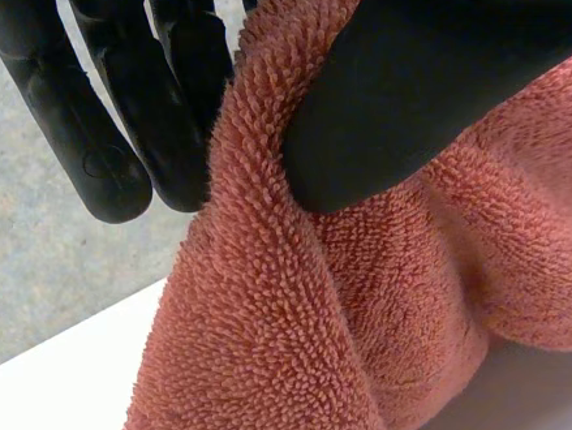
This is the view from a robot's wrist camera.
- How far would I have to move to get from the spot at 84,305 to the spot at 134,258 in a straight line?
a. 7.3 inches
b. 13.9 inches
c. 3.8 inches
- c. 3.8 inches
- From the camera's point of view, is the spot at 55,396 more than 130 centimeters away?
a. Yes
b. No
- b. No
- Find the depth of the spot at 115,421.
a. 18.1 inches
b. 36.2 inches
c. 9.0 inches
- a. 18.1 inches
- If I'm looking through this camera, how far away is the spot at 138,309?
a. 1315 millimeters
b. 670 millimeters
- b. 670 millimeters
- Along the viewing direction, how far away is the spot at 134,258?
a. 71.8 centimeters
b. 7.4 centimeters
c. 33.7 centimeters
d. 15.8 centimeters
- a. 71.8 centimeters
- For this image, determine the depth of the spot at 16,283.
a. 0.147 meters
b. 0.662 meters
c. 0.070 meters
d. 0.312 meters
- b. 0.662 meters
